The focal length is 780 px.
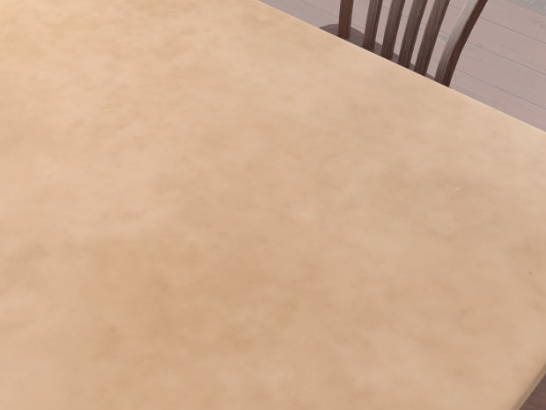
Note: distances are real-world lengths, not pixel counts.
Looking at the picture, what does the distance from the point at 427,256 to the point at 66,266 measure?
0.32m

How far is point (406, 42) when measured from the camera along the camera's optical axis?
61.4 inches

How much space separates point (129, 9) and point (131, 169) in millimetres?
306

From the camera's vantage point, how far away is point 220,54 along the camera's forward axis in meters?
0.92

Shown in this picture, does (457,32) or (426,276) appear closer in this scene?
(426,276)

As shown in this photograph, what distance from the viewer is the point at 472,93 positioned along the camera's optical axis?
293cm

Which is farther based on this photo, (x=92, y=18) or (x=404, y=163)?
(x=92, y=18)

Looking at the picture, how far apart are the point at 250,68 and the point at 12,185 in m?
0.30

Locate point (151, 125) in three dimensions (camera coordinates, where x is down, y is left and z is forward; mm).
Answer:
(-84, 129, 830)

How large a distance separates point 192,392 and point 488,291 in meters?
0.26

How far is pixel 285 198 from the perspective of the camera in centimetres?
75

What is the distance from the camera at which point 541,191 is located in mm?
753

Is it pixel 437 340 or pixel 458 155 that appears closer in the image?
pixel 437 340

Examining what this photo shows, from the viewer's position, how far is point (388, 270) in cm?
69

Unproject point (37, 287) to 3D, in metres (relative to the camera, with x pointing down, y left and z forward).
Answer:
(0.07, 0.20, 0.67)

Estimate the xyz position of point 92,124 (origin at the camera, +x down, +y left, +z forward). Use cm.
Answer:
(-9, 19, 83)

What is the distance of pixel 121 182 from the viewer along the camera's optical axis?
2.52 ft

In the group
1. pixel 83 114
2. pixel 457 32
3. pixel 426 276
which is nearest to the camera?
pixel 426 276

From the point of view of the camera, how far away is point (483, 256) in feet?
2.28

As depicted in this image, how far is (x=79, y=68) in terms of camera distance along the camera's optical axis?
91 centimetres

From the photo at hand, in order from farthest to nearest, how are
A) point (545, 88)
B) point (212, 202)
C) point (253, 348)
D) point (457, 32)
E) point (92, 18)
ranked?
1. point (545, 88)
2. point (457, 32)
3. point (92, 18)
4. point (212, 202)
5. point (253, 348)

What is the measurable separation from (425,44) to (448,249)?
0.89 m

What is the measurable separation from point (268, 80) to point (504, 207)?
0.30m
